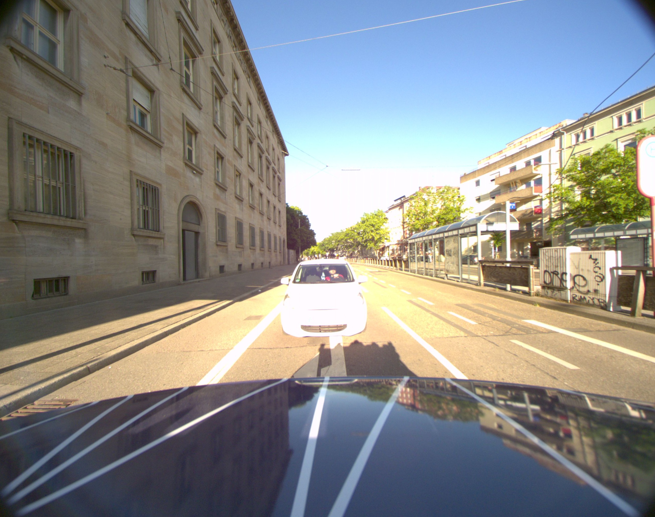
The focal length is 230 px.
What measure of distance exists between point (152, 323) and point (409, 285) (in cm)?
1069

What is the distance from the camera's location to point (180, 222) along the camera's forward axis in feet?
38.5

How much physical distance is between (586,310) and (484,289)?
378 cm

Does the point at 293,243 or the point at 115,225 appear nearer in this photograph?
the point at 115,225

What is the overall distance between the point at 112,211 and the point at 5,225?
2833 mm

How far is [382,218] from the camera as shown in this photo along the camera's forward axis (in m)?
65.1

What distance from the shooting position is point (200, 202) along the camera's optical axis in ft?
45.0

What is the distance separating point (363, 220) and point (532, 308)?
200 ft

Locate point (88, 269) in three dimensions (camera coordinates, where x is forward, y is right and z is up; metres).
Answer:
(7.28, -7.42, -0.33)

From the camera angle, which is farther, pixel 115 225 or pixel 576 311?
pixel 115 225

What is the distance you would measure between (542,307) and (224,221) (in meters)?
17.2

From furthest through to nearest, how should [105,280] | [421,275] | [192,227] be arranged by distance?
[421,275], [192,227], [105,280]

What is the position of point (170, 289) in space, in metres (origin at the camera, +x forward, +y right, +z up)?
(10.97, -7.33, -1.45)

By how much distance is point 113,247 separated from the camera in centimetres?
812

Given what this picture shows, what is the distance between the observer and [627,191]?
18448 mm

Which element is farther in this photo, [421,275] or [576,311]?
[421,275]

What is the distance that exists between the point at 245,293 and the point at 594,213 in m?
29.9

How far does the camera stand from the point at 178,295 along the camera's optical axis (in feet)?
31.8

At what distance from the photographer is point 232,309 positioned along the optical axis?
8.00m

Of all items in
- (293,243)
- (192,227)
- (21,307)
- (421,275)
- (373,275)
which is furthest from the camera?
(293,243)

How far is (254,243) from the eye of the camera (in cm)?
2322

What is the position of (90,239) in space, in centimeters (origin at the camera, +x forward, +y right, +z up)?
(738, -745, 59)

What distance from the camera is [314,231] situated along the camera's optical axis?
2432 inches
